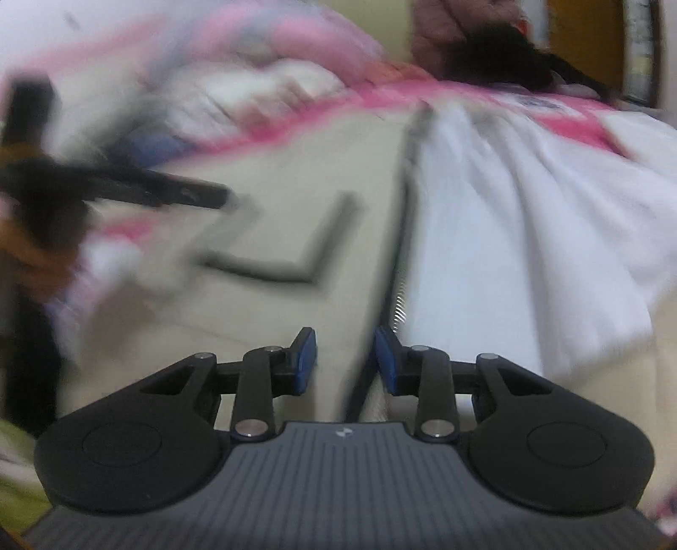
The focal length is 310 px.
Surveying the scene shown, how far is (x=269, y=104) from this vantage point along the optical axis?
0.60 metres

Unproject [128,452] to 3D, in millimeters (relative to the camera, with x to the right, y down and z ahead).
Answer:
(-40, 34, 40)

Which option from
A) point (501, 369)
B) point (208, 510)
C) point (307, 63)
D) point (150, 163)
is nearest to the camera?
point (208, 510)

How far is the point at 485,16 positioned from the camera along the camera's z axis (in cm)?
63.1

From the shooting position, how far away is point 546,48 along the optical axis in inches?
59.62

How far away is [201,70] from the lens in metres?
0.77

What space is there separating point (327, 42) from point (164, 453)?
91.9 centimetres

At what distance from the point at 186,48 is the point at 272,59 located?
38.6cm

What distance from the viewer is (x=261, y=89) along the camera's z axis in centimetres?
64.4

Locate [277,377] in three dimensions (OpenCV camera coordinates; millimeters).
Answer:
(-21, 34, 91)

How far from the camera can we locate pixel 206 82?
74.9 centimetres

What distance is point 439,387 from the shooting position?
73 mm

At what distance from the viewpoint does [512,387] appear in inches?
2.85

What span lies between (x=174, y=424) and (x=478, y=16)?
1.05 meters

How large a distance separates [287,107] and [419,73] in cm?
54.9

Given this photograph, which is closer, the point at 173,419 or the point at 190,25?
the point at 173,419

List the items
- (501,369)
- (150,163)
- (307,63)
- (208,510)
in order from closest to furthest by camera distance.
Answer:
(208,510), (501,369), (150,163), (307,63)

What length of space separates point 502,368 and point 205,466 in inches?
3.08

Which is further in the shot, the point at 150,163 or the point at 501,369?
the point at 150,163

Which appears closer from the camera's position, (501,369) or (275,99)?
(501,369)

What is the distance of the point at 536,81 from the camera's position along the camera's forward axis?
0.64 metres

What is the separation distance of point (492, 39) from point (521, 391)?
36.24 inches

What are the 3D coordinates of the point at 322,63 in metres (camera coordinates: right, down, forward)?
(-0.064, -0.532, 0.699)
